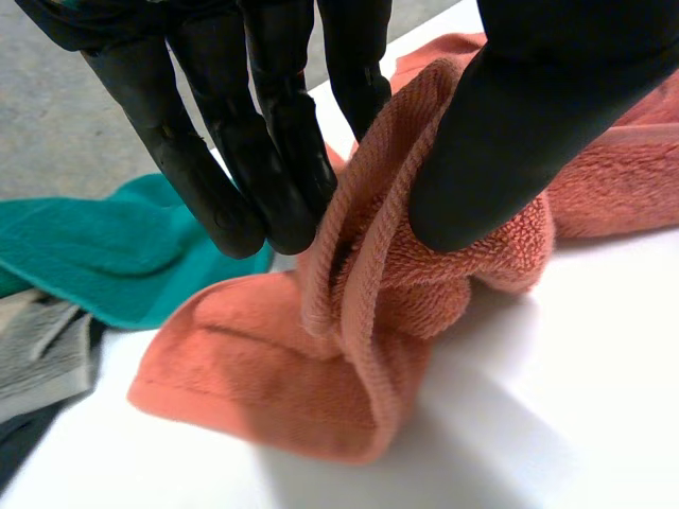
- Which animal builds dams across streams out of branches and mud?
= Beavers build dams across streams out of branches and mud.
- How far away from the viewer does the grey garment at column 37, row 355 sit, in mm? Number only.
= 252
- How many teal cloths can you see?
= I can see one teal cloth.
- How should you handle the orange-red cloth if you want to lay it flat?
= I should grip it gently by an edge or corner, lift it, and spread it out slowly so the folds open.
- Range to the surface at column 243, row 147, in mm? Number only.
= 119
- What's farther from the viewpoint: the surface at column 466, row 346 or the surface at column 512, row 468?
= surface at column 466, row 346
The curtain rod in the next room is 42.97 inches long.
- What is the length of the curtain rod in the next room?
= The curtain rod is 42.97 inches long.
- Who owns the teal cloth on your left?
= I can't tell from the photo.
